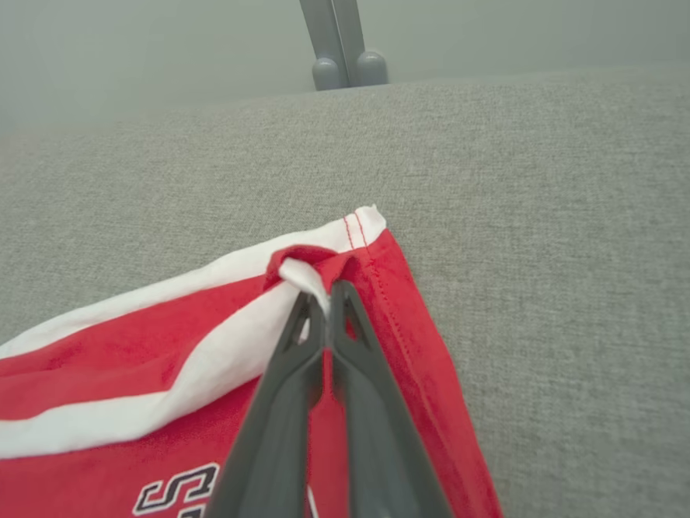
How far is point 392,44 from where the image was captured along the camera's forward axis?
0.504 meters

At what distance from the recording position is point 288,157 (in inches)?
8.47

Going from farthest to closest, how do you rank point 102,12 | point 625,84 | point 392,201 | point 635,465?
point 102,12 > point 625,84 > point 392,201 > point 635,465

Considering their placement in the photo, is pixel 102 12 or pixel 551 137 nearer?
pixel 551 137

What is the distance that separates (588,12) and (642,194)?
1.296 ft

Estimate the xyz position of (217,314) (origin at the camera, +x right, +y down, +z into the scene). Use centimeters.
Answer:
(-4.9, 2.1, 14.4)

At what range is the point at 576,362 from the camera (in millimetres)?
123

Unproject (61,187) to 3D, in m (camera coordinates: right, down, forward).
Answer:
(-0.200, -0.051, 0.253)

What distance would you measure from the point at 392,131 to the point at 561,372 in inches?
5.72

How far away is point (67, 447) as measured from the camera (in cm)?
12.0

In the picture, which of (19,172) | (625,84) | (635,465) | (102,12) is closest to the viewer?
(635,465)

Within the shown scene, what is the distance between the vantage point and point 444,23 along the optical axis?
1.544 ft

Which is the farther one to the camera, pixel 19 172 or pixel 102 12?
pixel 102 12

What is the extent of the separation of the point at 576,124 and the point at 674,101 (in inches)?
1.84

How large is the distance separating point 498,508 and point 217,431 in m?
0.083

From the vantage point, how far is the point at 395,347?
121mm

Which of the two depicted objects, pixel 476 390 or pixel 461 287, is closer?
pixel 476 390

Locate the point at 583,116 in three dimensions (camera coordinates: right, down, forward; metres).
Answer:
(0.114, -0.068, 0.191)

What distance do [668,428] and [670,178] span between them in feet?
0.331

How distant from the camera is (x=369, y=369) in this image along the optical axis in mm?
72

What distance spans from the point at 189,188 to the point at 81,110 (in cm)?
70.2

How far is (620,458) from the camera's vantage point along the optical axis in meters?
0.107

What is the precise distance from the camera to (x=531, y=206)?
6.37 inches
